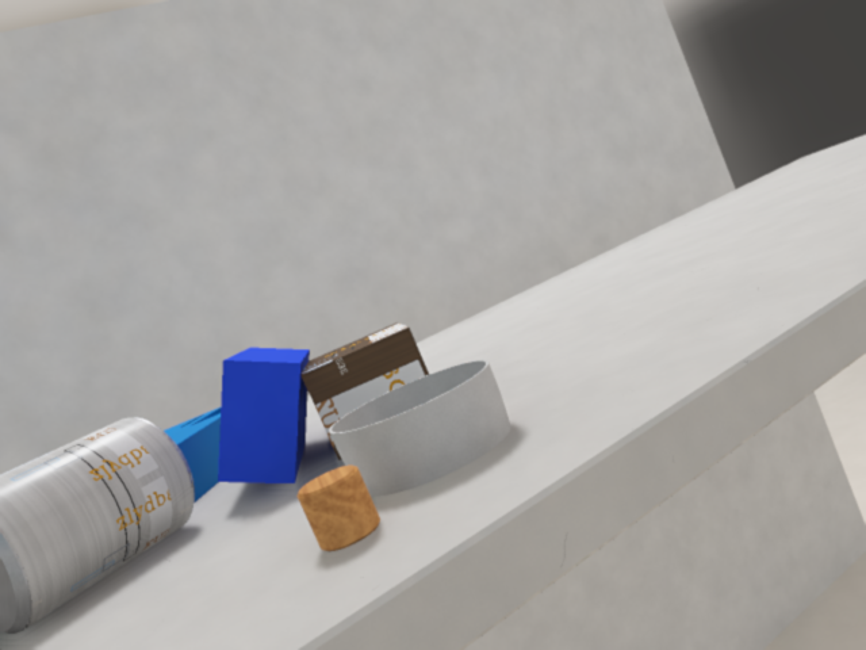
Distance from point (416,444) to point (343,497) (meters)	0.048
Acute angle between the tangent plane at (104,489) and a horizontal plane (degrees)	76
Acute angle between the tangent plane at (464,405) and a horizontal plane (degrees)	88
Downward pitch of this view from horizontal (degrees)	4
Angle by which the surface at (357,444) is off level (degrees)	88
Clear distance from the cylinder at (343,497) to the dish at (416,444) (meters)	0.023
